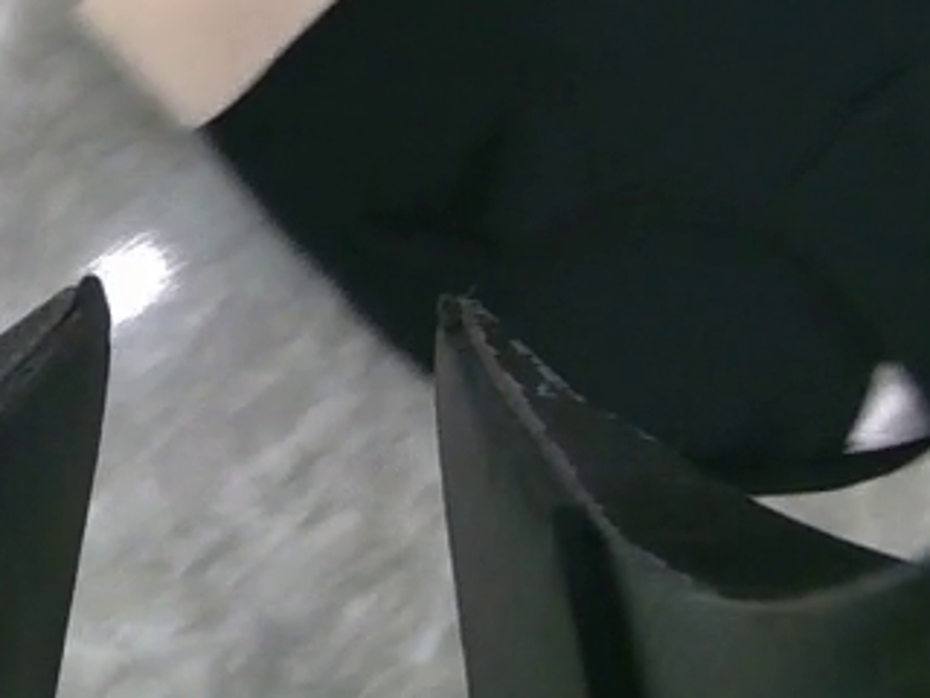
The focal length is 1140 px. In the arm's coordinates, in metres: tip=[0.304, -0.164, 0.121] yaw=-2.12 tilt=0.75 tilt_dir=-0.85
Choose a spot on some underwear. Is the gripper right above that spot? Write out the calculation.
Underwear: at (757, 30)
Going straight down, the gripper lands at: (161, 178)
Offset right in the image ≈ 0.148 m
Offset up in the image ≈ 0.033 m
Image right, in the arm's axes = (cos(yaw), sin(yaw)) = (cos(-2.12), sin(-2.12)) = (-0.522, -0.853)
Image up, in the arm's axes = (-sin(yaw), cos(yaw)) = (0.853, -0.522)
Move = offset right × image right + offset up × image up = 0.148 × (-0.522, -0.853) + 0.033 × (0.853, -0.522) = (-0.049, -0.143) m
Goal = tip + move = (0.304, -0.164) + (-0.049, -0.143) = (0.255, -0.307) m
Distance to move = √((-0.049)² + (-0.143)²) = 0.151 m
Lined up (within 0.02 m)? 0.151 ≥ 0.02, so no
